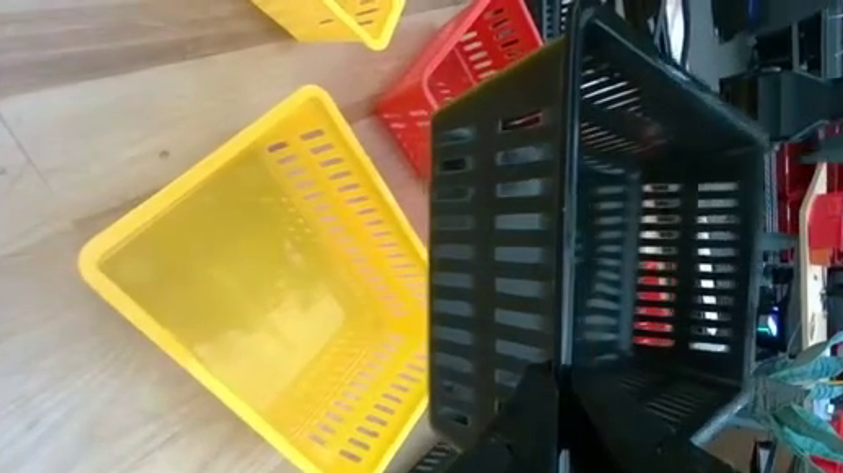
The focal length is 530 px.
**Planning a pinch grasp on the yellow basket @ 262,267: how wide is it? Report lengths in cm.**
11.2 cm

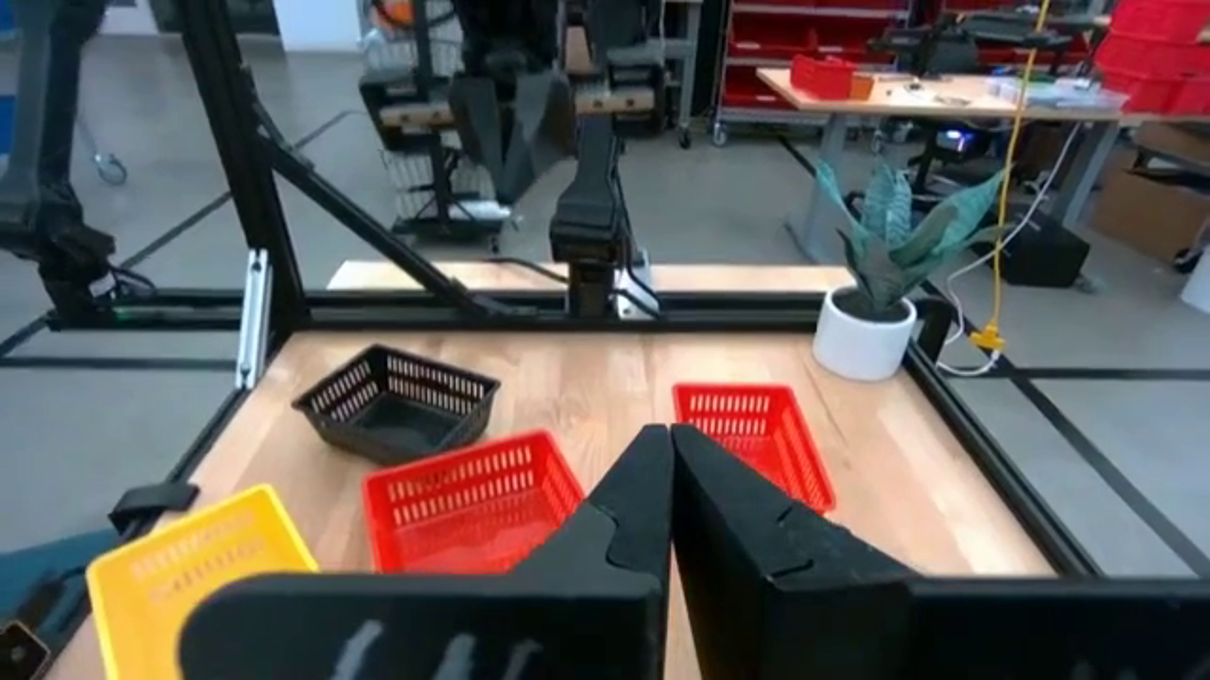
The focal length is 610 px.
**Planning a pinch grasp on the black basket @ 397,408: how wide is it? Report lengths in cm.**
16.0 cm

